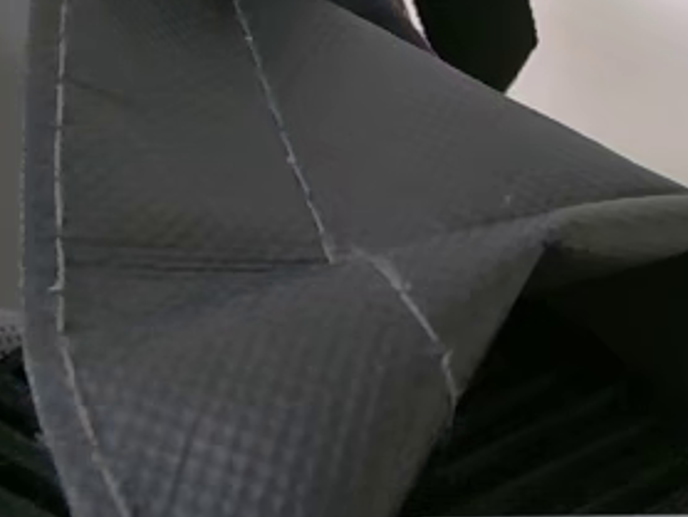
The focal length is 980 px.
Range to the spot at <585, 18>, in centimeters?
38.8
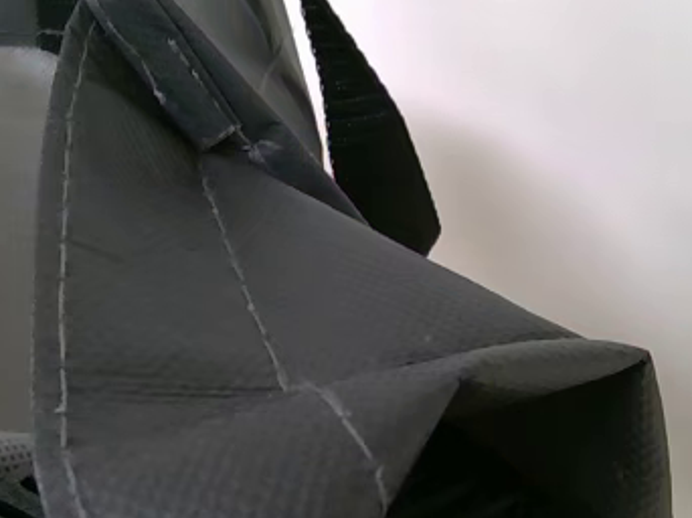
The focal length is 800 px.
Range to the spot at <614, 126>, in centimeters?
31.9
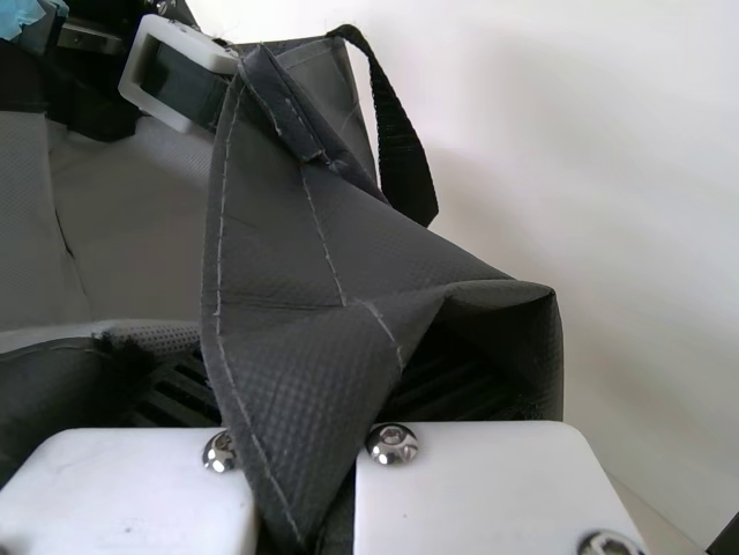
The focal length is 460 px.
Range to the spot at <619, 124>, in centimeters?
22.8
